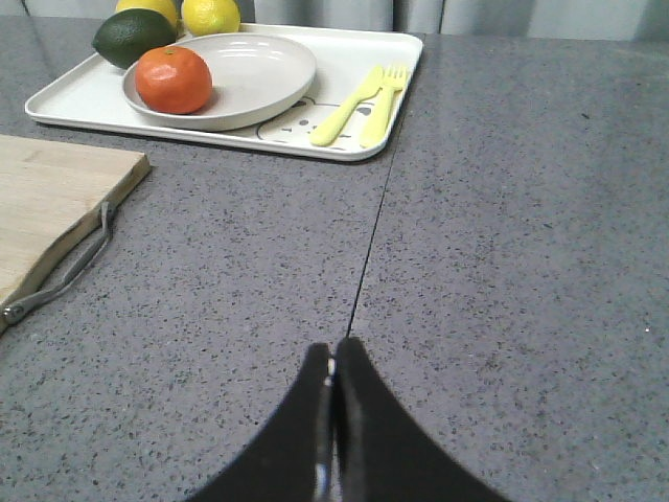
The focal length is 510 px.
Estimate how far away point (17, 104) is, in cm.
55.6
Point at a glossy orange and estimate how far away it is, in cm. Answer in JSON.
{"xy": [172, 80], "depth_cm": 47.7}
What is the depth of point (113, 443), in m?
0.269
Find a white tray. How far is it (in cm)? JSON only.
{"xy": [387, 63], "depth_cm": 58.9}
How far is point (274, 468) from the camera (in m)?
0.068
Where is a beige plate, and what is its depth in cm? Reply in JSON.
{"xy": [251, 69], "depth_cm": 59.5}
